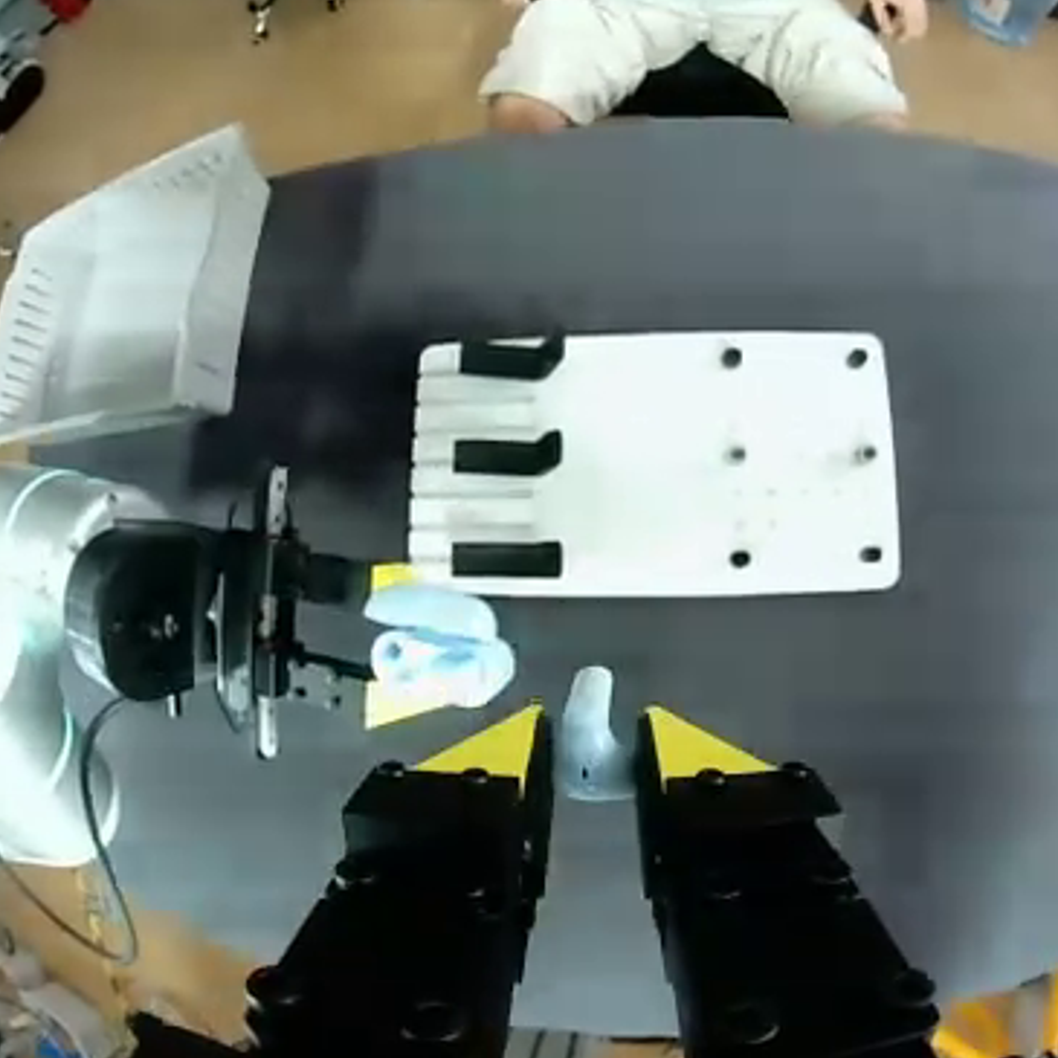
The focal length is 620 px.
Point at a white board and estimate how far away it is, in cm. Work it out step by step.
Pixel: (723, 471)
Opposite edges: (655, 334), (655, 595)
Size in the image = 595 − 334 = 261 px
Real size ≈ 15.8 cm
Distance = focal length × real size ÷ size in the image = 620 × 15.8 ÷ 261 = 37.5 cm
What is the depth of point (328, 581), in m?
0.227
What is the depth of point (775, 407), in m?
0.359
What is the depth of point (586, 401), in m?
0.369
